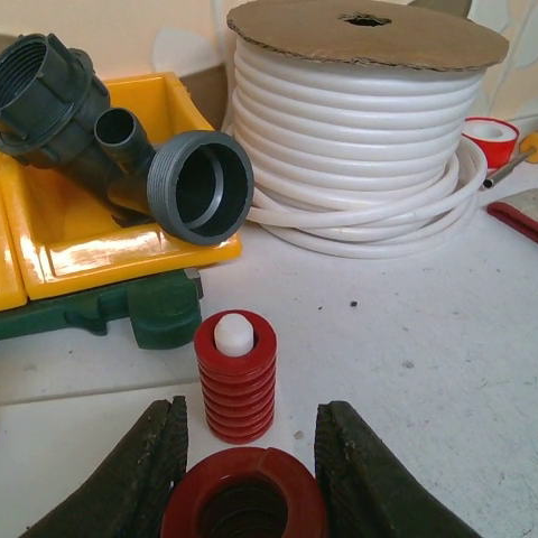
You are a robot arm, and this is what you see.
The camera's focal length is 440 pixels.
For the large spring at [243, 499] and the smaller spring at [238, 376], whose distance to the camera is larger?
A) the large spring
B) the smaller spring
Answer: B
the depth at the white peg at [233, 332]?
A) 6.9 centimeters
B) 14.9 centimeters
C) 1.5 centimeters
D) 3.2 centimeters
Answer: B
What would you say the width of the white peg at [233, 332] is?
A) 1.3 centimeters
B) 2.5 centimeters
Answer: A
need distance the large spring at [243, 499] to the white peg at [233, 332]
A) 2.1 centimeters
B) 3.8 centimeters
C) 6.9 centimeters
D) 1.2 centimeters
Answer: C
